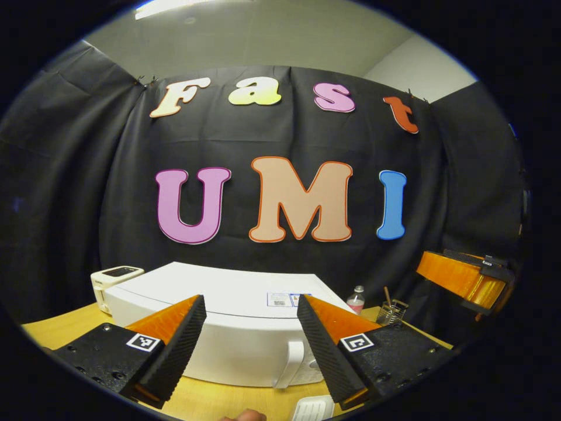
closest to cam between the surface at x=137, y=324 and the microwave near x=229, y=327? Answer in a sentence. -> Of the surface at x=137, y=324 and the microwave near x=229, y=327, the one in front from the camera's view is the surface at x=137, y=324.
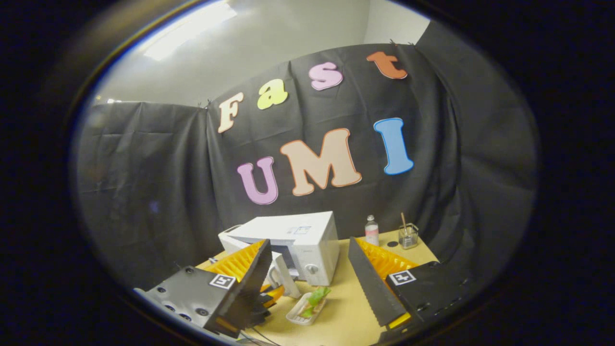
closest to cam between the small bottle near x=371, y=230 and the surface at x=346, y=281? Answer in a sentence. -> Of the small bottle near x=371, y=230 and the surface at x=346, y=281, the one in front from the camera's view is the surface at x=346, y=281.
